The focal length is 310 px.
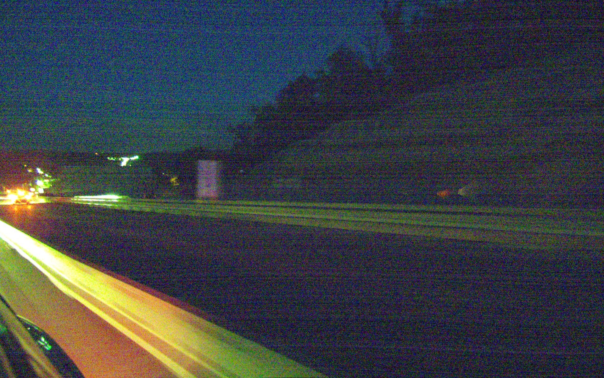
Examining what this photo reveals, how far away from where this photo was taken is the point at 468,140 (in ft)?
140

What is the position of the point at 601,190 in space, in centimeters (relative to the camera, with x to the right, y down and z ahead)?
(3278, 26, 3377)

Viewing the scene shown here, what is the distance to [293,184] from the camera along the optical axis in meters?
56.1

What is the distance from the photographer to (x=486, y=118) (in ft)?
137

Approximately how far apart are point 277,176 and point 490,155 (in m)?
39.1

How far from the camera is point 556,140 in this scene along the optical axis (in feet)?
121

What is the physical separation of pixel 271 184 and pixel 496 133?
41597 mm

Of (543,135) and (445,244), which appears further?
(543,135)

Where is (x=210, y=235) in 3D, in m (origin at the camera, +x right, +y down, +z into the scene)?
(-2.93, 1.56, 10.62)

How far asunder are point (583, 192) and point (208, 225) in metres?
37.6

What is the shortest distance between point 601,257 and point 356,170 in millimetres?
47195

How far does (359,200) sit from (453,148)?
14867 mm

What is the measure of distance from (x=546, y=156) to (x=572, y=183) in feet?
12.9

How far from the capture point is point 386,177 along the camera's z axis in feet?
163

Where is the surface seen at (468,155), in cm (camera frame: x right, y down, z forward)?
(2315, -423, 4244)

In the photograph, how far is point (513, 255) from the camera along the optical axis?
21.8 feet

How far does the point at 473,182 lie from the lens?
137 feet

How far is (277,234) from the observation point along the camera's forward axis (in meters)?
10.6

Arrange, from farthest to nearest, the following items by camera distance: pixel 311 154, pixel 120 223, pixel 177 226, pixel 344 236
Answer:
pixel 311 154, pixel 120 223, pixel 177 226, pixel 344 236

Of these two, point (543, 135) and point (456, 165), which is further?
point (456, 165)

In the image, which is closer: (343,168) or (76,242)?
(76,242)

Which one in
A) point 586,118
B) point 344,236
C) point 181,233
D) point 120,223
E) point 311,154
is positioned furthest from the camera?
point 311,154

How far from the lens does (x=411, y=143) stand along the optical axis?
47830 millimetres
